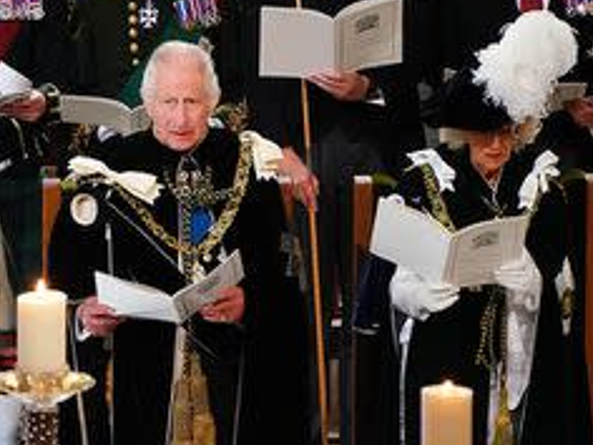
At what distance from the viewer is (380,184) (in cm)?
1247

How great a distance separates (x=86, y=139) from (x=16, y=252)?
0.69 m

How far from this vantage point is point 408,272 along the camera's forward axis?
12211mm

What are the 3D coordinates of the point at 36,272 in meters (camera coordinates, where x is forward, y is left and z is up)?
(13.97, 0.72, -0.14)

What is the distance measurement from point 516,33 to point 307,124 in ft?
7.41

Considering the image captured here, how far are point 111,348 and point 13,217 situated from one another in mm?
1879

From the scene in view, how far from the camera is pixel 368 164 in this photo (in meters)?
14.2

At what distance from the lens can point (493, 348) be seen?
39.9ft

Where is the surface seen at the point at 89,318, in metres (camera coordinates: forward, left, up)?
(12.07, 0.49, -0.23)

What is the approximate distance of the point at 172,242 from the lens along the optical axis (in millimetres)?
12157

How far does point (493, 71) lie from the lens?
11.8m

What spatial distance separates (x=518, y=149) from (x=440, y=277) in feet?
1.57

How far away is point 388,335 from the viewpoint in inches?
488

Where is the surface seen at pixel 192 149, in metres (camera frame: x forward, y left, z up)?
(12.15, 0.25, 0.17)

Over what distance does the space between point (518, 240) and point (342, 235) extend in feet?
7.63

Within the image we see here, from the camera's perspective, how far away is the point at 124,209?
12.2 m

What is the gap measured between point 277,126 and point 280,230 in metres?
1.90

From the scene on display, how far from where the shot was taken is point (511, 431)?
39.8 ft
